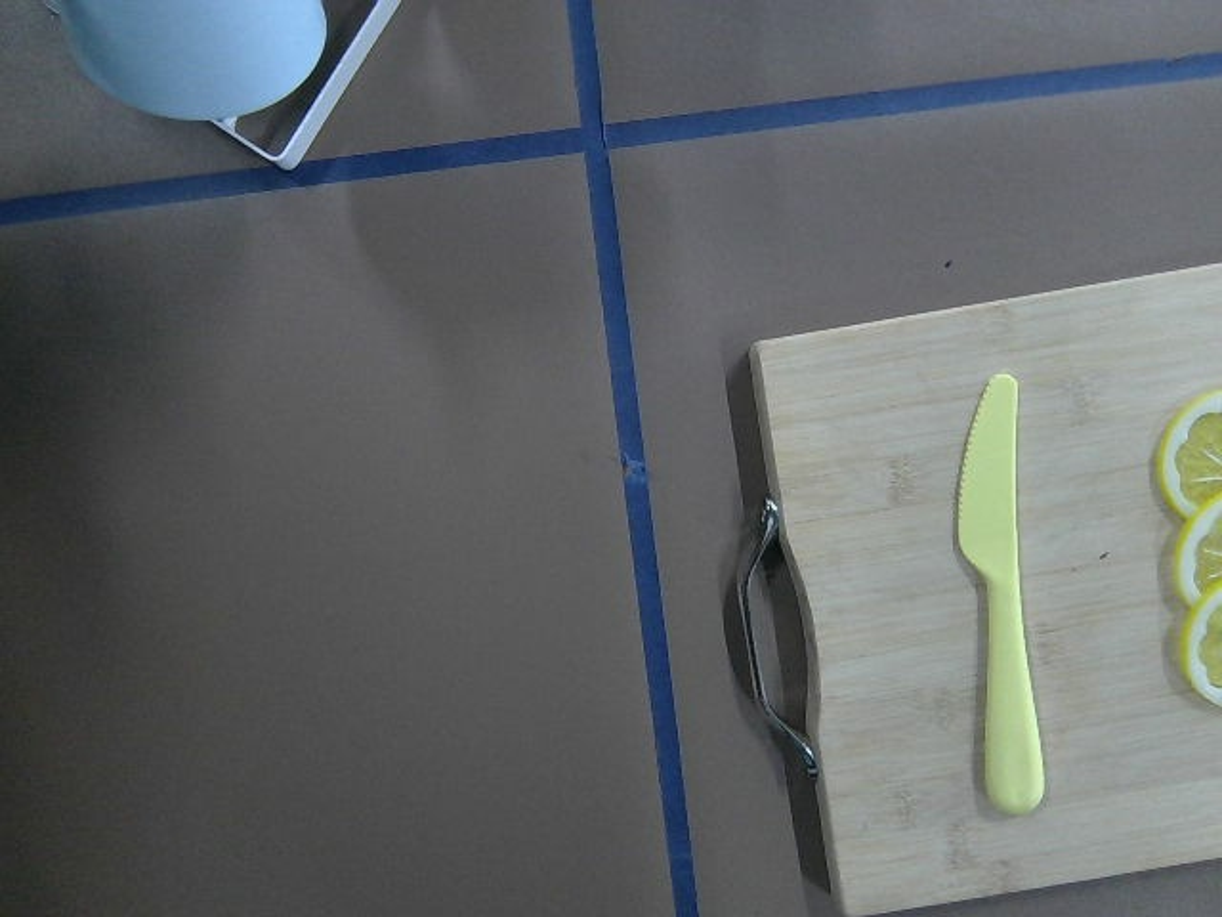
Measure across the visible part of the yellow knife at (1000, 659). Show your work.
True size ≈ 16.9 cm
Edges: (983, 395), (1011, 812)
Size in pixels = √((1011 - 983)² + (812 - 395)²) = 418 px
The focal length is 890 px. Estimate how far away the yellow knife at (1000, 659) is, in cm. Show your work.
Depth = focal length × true size / size in pixels = 890 × 16.9 / 418 = 36.0 cm
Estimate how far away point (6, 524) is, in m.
0.362
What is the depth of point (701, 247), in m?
0.361
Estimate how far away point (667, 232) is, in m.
0.361
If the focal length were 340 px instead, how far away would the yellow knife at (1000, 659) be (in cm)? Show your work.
Depth = focal length × true size / size in pixels = 340 × 16.9 / 418 = 13.7 cm
